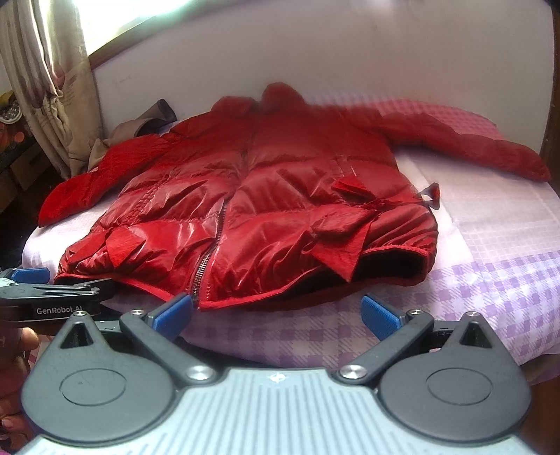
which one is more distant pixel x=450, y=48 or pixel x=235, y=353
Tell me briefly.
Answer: Pixel x=450, y=48, it's more distant.
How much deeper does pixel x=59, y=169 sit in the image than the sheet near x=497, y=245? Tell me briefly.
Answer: by 0.544 meters
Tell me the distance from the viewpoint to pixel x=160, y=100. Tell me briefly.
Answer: Roughly 0.702 meters from the viewpoint.
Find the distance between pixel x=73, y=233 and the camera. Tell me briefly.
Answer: That's 0.396 meters.
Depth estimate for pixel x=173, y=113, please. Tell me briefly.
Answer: About 0.745 meters from the camera.
